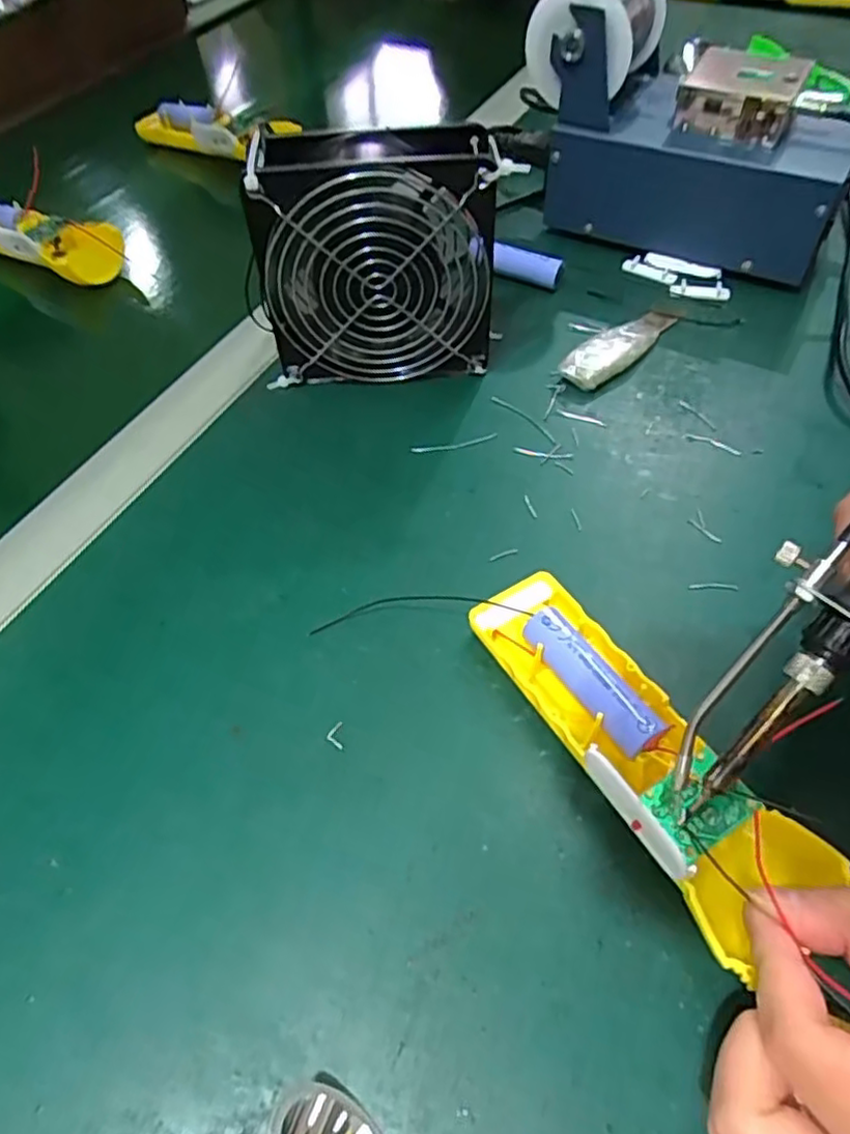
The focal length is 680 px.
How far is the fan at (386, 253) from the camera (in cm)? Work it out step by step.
Edge pixels: (241, 205), (496, 205)
Actual size ≈ 13.7 cm
Size in the image = 496 - 241 = 255 px
Distance = focal length * actual size / size in the image = 680 * 13.7 / 255 = 36.5 cm
